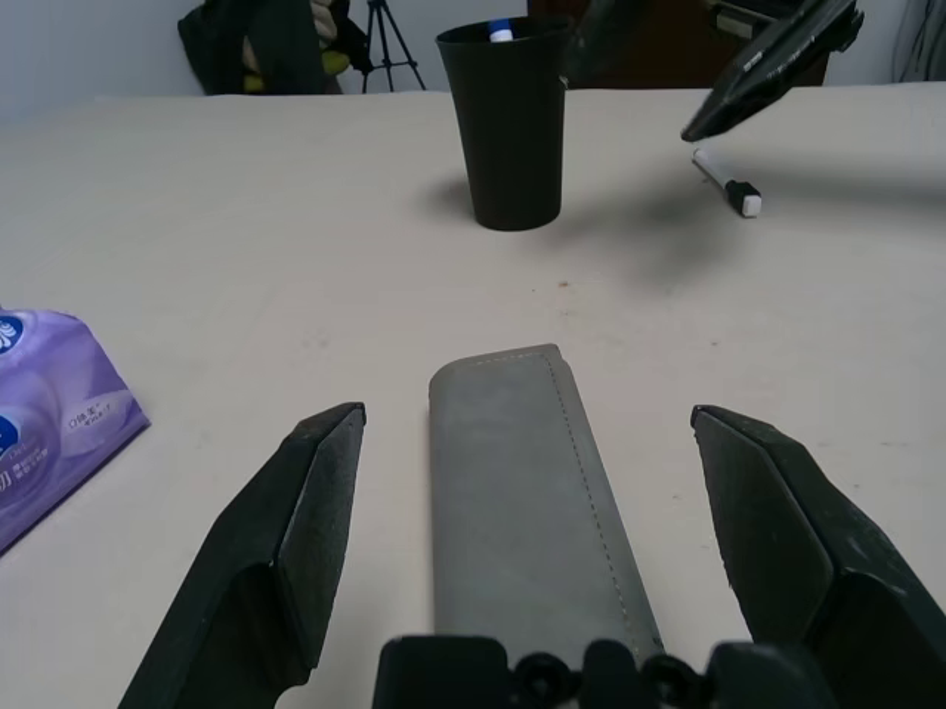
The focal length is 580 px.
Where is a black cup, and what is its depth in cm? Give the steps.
Location: (507, 87)
Endpoints: (503, 43), (503, 229)
Apparent size = 229 - 43 = 186 px
Actual size: about 11.3 cm
Distance = focal length * actual size / apparent size = 580 * 11.3 / 186 = 35.2 cm
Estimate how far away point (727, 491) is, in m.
0.101
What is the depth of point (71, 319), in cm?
23.4
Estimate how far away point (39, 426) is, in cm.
22.0
